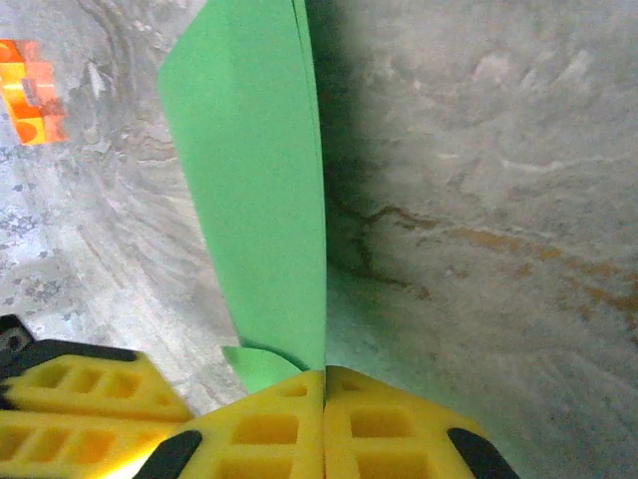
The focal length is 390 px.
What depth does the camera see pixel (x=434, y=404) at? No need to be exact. 7 cm
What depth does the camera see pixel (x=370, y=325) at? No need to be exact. 10 cm
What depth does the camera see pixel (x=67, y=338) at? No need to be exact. 68 cm
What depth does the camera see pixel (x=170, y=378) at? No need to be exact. 28 cm
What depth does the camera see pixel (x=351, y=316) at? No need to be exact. 10 cm
